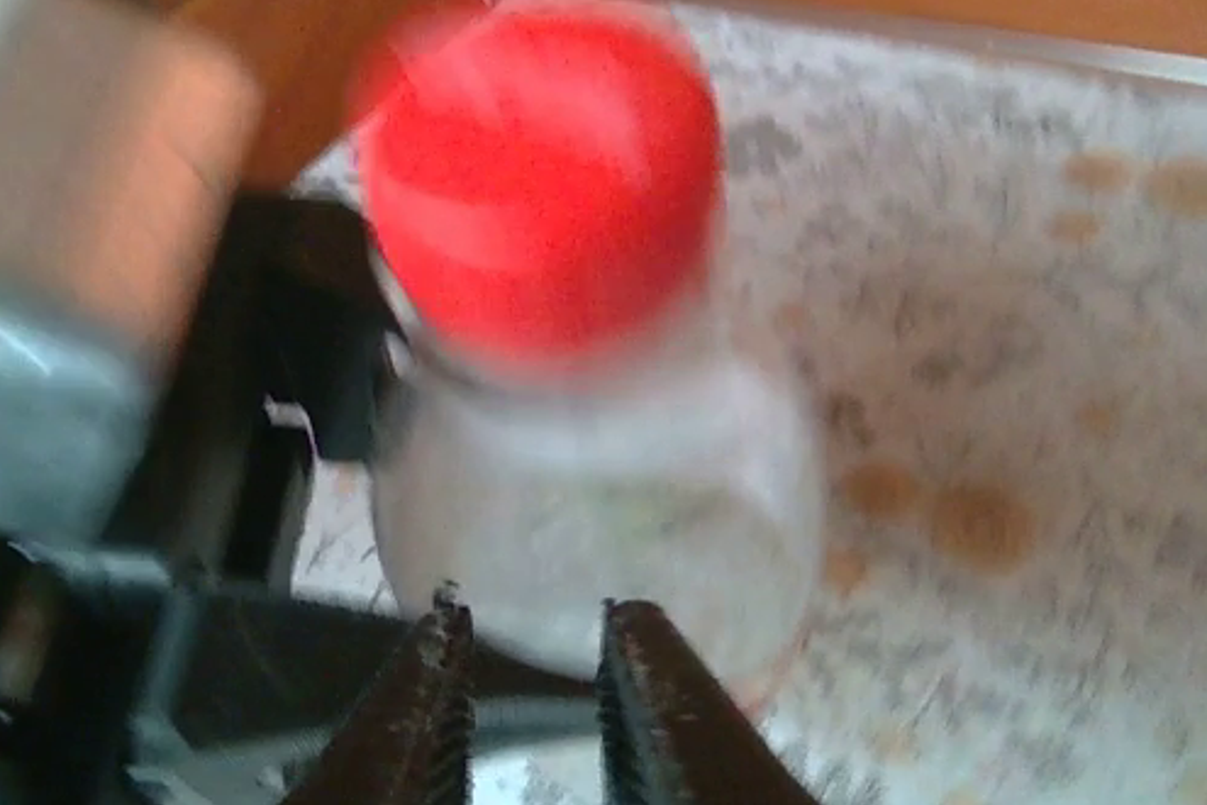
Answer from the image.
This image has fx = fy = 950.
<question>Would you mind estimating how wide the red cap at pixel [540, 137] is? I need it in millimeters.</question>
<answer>27</answer>
